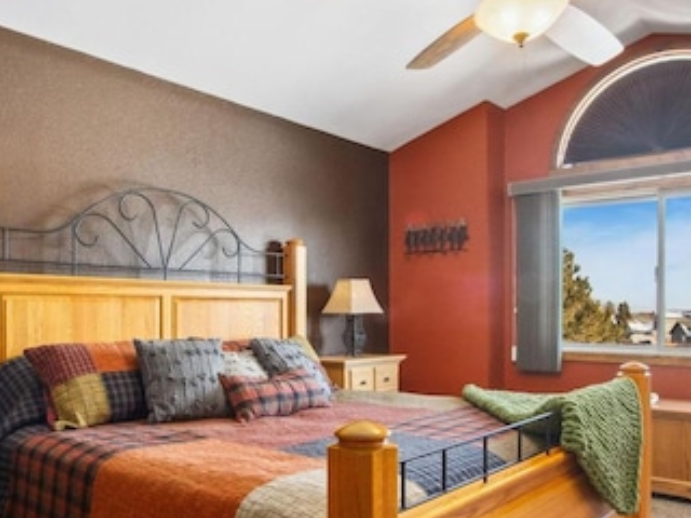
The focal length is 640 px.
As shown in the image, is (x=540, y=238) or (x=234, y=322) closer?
(x=234, y=322)

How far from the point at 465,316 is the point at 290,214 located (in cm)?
150

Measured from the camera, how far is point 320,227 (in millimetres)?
4622

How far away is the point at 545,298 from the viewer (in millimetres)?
4507

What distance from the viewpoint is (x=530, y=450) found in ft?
7.17

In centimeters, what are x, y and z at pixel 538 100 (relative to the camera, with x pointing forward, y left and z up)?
(476, -141, 112)

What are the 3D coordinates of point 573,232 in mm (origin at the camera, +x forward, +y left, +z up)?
(4683, -1681, 180)

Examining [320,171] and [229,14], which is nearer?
[229,14]

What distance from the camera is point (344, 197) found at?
190 inches

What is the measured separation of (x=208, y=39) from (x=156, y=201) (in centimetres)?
90

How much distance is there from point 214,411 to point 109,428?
0.46m

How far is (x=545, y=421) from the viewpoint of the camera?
2235mm

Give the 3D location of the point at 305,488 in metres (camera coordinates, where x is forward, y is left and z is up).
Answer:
(1.59, 0.10, -0.60)

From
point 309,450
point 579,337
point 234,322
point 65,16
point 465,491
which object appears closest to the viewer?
point 465,491

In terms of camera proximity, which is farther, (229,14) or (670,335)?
(670,335)

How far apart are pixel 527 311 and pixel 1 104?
3429 mm

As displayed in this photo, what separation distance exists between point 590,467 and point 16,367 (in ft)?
7.88

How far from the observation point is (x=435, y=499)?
63.0 inches

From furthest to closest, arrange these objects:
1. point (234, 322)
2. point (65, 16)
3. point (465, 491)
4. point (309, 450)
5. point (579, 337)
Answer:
point (579, 337) > point (234, 322) > point (65, 16) > point (309, 450) > point (465, 491)

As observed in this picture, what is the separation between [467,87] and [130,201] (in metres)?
2.38

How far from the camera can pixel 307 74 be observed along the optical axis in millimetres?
4026

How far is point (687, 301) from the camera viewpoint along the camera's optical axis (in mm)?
4150

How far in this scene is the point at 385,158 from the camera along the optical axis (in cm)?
525
